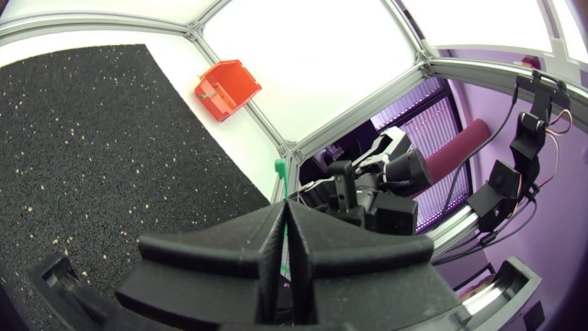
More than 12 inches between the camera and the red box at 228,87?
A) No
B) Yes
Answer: B
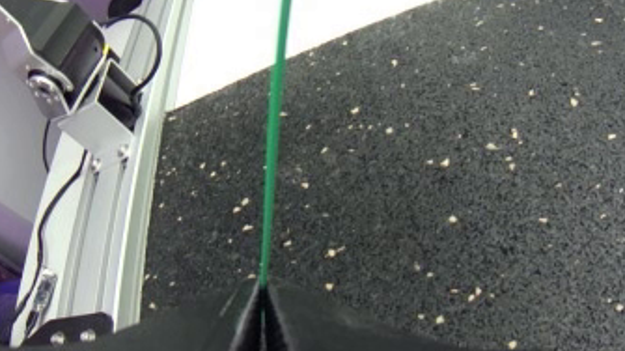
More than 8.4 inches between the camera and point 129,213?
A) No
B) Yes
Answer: B
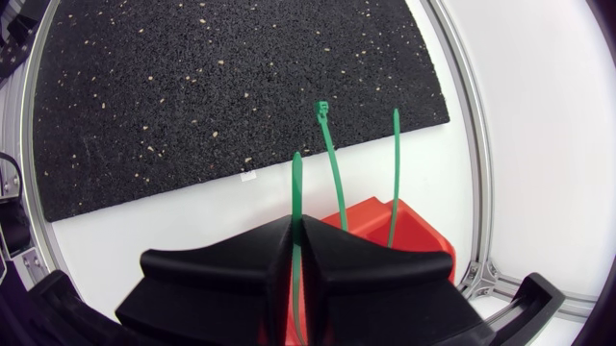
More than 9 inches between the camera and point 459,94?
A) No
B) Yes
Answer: B
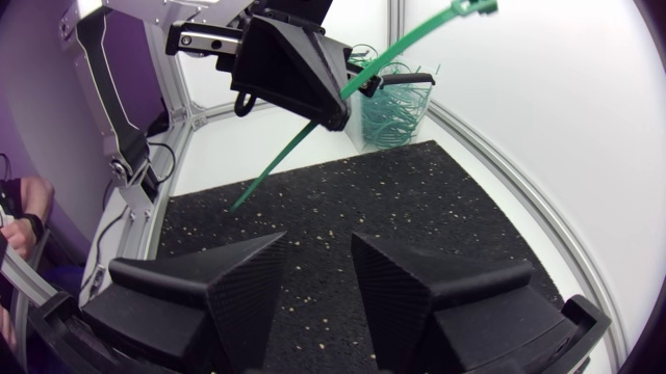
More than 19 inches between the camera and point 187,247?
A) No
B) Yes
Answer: A
